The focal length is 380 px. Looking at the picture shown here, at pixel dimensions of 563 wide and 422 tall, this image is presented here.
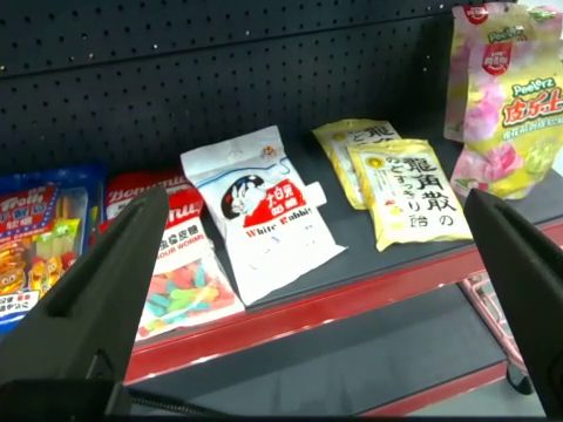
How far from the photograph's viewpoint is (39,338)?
0.233ft

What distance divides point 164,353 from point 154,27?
377mm

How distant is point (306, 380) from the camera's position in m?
0.750

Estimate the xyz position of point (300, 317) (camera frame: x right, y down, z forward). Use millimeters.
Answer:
(23, 124, 444)

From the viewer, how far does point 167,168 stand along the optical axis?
59.5 cm

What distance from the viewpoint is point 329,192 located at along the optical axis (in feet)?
1.780

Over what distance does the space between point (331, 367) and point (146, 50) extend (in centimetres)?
64.7

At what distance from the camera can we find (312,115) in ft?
2.042

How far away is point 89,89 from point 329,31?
0.325 meters

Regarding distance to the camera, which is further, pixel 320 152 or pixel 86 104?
pixel 320 152

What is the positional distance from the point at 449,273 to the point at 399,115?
0.307 metres

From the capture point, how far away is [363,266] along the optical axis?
45.9cm

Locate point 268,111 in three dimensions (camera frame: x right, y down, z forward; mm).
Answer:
(-20, -152, 595)

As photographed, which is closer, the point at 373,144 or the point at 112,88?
the point at 112,88

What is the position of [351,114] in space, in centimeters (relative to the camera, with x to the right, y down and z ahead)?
(11.7, -16.1, 64.3)

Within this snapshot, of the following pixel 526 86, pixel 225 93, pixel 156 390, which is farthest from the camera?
pixel 156 390

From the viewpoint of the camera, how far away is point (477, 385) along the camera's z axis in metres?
0.789

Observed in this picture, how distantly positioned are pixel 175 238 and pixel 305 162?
24.2 centimetres

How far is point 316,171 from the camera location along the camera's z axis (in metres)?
0.574

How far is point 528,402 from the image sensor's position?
2.684ft

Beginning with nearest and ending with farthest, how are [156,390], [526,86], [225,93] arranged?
[526,86]
[225,93]
[156,390]

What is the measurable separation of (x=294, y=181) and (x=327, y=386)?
46.1 centimetres

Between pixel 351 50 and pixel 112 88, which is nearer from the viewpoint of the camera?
pixel 112 88
